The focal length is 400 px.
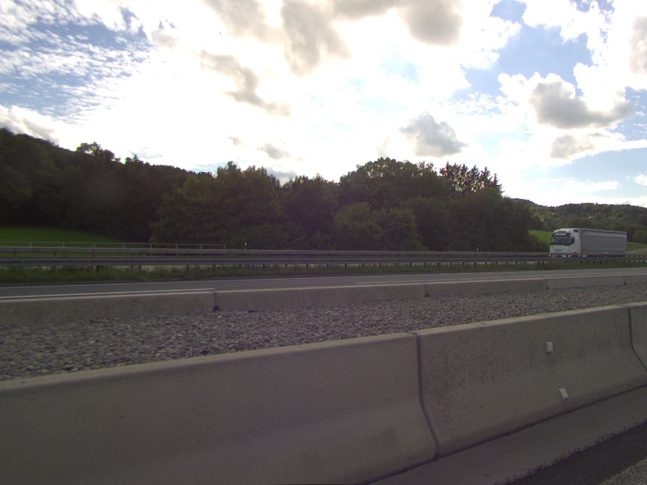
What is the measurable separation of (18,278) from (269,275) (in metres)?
13.6

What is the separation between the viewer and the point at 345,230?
45.0m

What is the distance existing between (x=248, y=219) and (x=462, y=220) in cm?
3294

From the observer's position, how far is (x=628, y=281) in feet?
33.0

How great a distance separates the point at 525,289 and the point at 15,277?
8.58 meters

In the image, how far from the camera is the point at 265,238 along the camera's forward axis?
39.6 meters

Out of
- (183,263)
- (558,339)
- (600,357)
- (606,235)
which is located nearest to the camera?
(558,339)

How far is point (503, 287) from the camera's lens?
7659 millimetres

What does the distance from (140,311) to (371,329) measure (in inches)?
98.8

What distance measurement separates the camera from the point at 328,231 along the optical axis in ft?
146

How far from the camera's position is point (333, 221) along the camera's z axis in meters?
45.4

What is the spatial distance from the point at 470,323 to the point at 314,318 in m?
1.74

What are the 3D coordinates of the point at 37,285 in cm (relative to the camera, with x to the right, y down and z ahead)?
(-430, 62, 592)

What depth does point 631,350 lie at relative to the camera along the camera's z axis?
483 cm

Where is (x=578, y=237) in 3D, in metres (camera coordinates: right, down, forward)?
(31.90, -0.66, 50.31)

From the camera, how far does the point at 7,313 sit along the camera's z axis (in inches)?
147

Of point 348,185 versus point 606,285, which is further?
point 348,185

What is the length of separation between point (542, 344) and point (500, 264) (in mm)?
29691

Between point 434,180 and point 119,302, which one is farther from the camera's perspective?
point 434,180

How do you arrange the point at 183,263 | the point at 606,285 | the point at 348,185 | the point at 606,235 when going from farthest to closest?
the point at 348,185, the point at 606,235, the point at 183,263, the point at 606,285

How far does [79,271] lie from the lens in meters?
6.12

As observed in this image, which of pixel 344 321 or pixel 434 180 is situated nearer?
pixel 344 321

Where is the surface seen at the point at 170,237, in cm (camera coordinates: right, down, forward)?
(-1519, -46, 3921)
